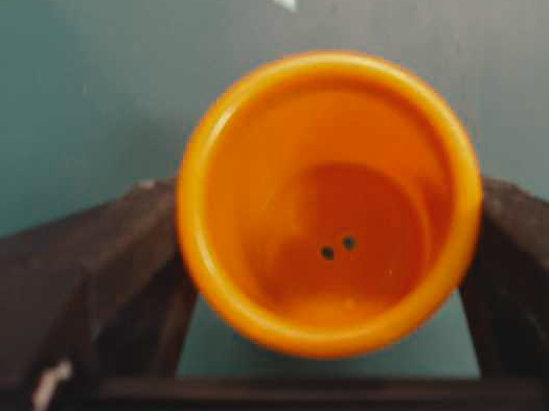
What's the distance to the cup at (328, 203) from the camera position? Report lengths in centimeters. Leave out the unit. 15.8
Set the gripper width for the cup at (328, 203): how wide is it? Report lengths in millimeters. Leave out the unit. 54
